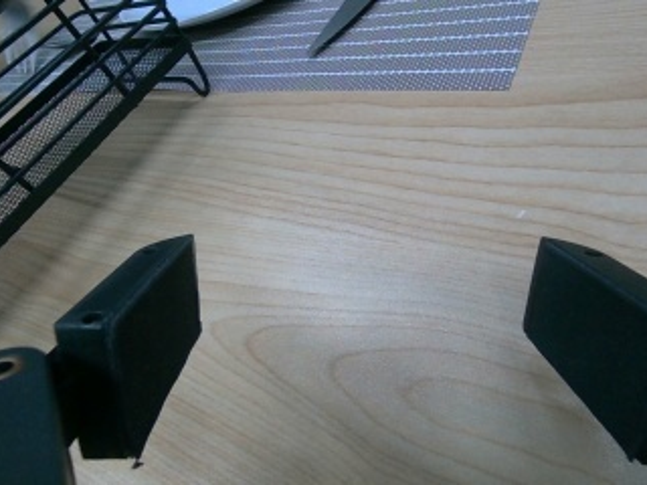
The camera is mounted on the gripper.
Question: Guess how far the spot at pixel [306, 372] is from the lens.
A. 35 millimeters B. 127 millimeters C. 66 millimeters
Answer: B.

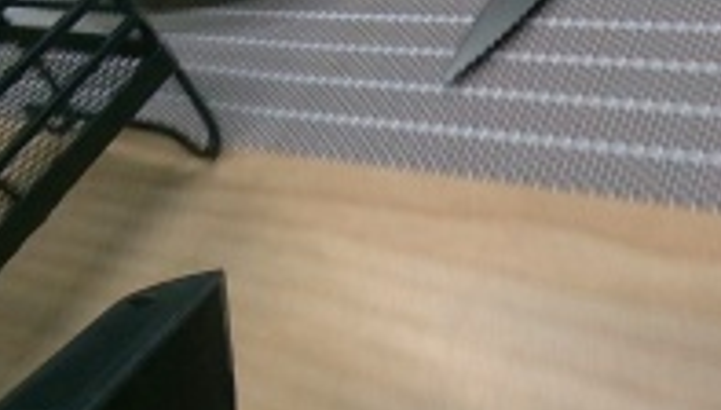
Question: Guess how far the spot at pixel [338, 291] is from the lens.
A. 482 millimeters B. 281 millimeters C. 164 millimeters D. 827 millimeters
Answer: C.

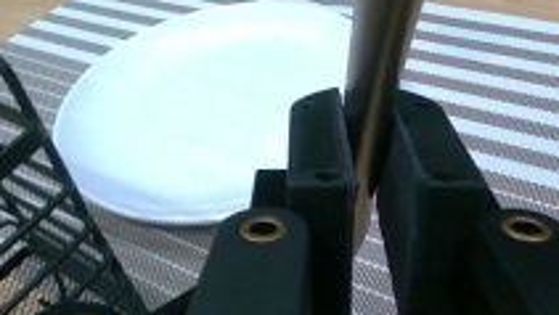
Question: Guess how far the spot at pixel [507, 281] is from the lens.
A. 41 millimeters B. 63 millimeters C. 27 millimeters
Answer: B.

